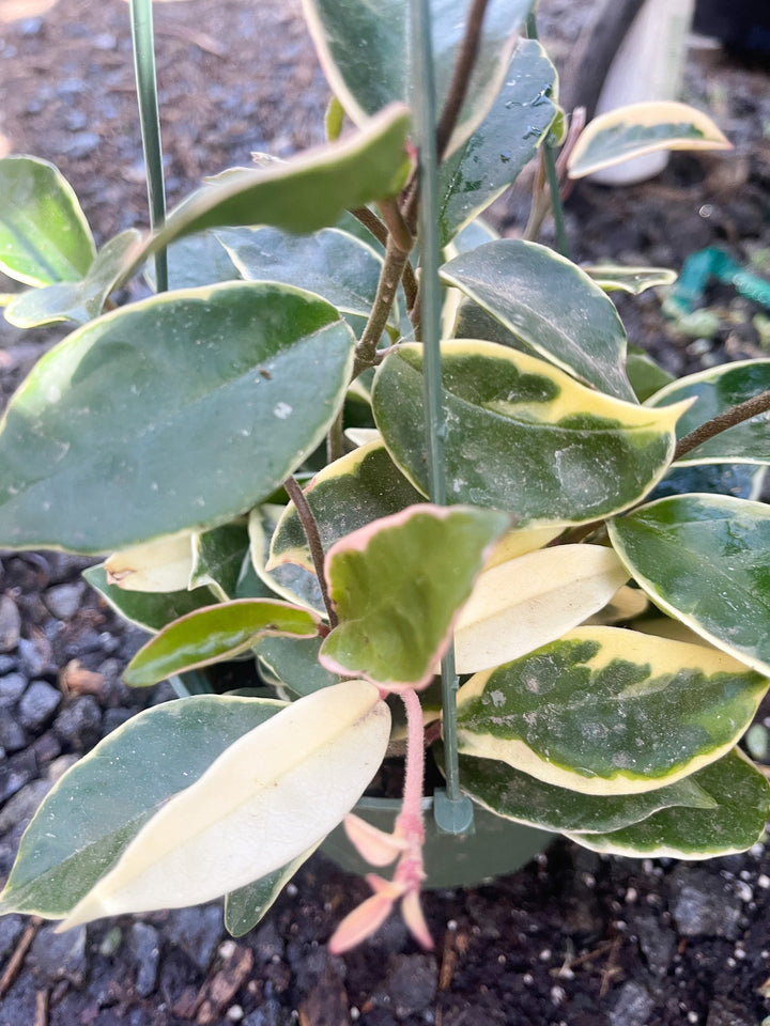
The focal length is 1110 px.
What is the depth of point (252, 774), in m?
0.202
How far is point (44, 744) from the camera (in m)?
0.358
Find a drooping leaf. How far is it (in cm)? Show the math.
Pixel: (250, 806)
Edges: (64, 928), (385, 706)
Size in the image = sqrt((385 - 64)^2 + (928 - 706)^2) = 390 px
True size: about 7.1 cm
Depth = focal length * true size / size in the image = 1110 * 7.1 / 390 = 20.2 cm
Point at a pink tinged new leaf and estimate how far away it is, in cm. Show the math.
Pixel: (403, 591)
Edges: (348, 672), (463, 508)
Size in the image = sqrt((463 - 348)^2 + (672 - 508)^2) = 200 px
True size: about 3.3 cm
Depth = focal length * true size / size in the image = 1110 * 3.3 / 200 = 18.3 cm
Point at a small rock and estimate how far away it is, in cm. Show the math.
Pixel: (704, 904)
Edges: (672, 873), (736, 936)
Size in the image = sqrt((736 - 672)^2 + (936 - 873)^2) = 90 px
True size: about 2.6 cm
Depth = focal length * true size / size in the image = 1110 * 2.6 / 90 = 32.1 cm
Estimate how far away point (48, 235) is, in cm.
28.7
